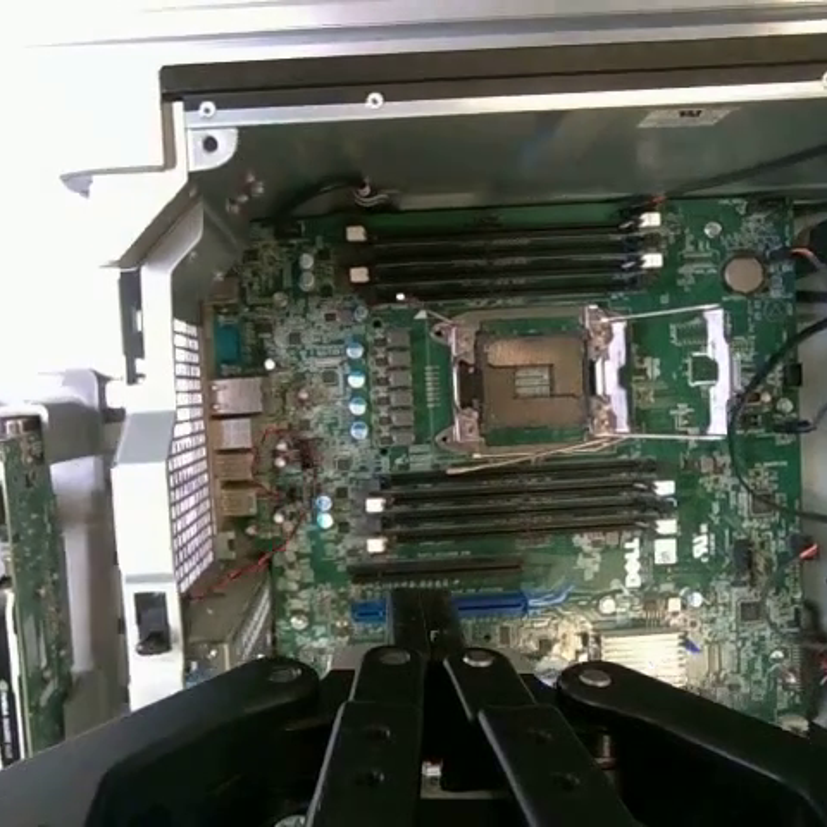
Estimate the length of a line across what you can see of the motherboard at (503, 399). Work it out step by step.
Physical span ~ 23.2 cm
Opposite edges: (497, 208), (512, 648)
Span in pixels = sqrt((512 - 497)**2 + (648 - 208)**2) = 440 px
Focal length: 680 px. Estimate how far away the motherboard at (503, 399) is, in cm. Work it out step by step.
Distance from the camera = focal length * physical span / span in pixels = 680 * 23.2 / 440 = 35.9 cm
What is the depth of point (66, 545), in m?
0.374
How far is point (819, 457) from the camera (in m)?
0.375
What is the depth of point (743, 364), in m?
0.358
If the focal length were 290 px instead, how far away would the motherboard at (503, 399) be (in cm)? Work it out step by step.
Distance from the camera = focal length * physical span / span in pixels = 290 * 23.2 / 440 = 15.3 cm
